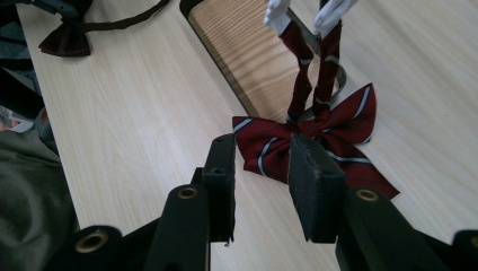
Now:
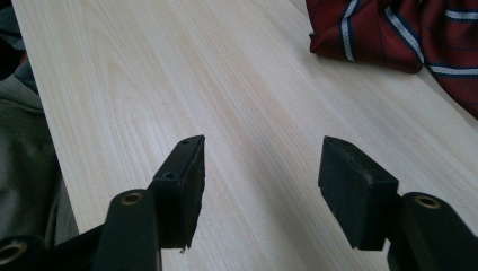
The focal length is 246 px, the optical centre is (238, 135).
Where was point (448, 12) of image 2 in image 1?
[329, 149]
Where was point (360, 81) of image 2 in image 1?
[276, 186]
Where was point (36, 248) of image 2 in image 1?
on the gripper
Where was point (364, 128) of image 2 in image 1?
[275, 219]
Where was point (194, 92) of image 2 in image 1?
[171, 182]
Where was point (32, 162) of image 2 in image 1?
[57, 210]
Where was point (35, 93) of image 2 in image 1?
[54, 152]
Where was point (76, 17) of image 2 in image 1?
[88, 110]
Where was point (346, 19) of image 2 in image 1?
[263, 155]
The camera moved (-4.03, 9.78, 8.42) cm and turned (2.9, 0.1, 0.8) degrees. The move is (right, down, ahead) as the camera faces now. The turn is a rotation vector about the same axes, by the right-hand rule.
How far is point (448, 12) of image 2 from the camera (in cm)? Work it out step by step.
In image 1: (329, 149)
Lens distortion: small
Without the rotation = (329, 149) rotated by (-2.9, -0.1, -0.8) degrees = (329, 160)
Parallax in y = 160 - 12 = 148 px
Pixels from centre = 160 - 135 = 25 px
Depth = (focal length * move down - pixels from centre * move ahead) / parallax = (246 * 9.78 - 25 * 8.42) / 148 = (2405.88 - 210.5) / 148 = 2195.38 / 148 = 14.8 cm
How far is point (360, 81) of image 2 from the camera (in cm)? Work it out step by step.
In image 1: (276, 186)
Lens distortion: small
Without the rotation = (276, 186) rotated by (-2.9, -0.1, -0.8) degrees = (277, 199)
Parallax in y = 199 - 81 = 118 px
Pixels from centre = 199 - 135 = 64 px
Depth = (focal length * move down - pixels from centre * move ahead) / parallax = (246 * 9.78 - 64 * 8.42) / 118 = (2405.88 - 538.88) / 118 = 1867 / 118 = 15.8 cm
